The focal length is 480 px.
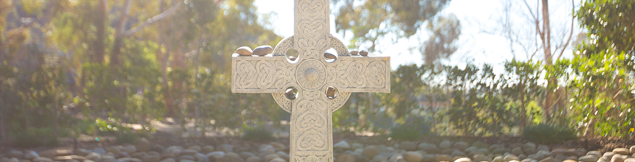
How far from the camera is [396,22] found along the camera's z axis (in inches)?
710

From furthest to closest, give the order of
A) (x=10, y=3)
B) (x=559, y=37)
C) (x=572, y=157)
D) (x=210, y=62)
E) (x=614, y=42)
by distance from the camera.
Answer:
(x=210, y=62)
(x=10, y=3)
(x=559, y=37)
(x=614, y=42)
(x=572, y=157)

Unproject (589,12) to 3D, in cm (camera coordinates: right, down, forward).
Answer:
(359, -90, 643)

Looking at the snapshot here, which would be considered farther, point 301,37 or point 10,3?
point 10,3

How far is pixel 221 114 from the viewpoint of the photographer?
26.2 feet

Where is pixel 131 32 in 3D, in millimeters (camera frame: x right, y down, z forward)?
(-6290, -1647, 16423)

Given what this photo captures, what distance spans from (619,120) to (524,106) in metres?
1.28

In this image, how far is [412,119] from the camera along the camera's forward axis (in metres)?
7.79

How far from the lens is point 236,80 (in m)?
3.27

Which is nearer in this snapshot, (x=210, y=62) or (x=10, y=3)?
(x=10, y=3)

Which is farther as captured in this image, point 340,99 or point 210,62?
point 210,62

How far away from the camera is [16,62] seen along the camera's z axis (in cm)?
1323

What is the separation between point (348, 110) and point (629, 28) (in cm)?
401

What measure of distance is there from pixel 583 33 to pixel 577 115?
6358 millimetres

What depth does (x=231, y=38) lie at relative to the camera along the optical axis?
2027cm

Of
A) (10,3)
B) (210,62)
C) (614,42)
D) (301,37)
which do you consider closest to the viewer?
(301,37)

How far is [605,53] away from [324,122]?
479cm

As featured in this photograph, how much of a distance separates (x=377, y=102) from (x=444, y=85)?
289 centimetres

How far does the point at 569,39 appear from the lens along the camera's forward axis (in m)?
9.66

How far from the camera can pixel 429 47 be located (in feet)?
66.4

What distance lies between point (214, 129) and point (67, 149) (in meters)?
2.20

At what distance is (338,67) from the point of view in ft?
10.9

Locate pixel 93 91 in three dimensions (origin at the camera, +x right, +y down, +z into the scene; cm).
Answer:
(-378, 17, 817)
